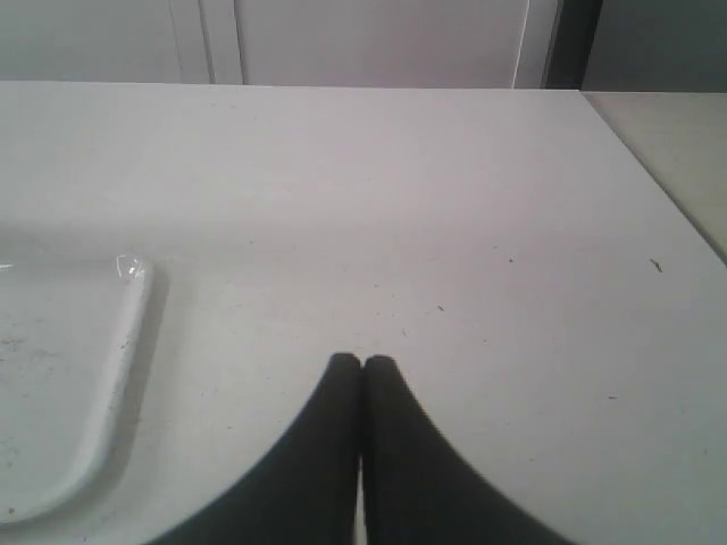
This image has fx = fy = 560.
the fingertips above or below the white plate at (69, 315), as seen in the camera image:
Below.
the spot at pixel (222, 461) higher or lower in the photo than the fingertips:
Lower.
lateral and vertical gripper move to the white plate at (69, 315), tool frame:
0.184 metres to the left / 0.095 metres down.
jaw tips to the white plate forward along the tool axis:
0.226 metres.
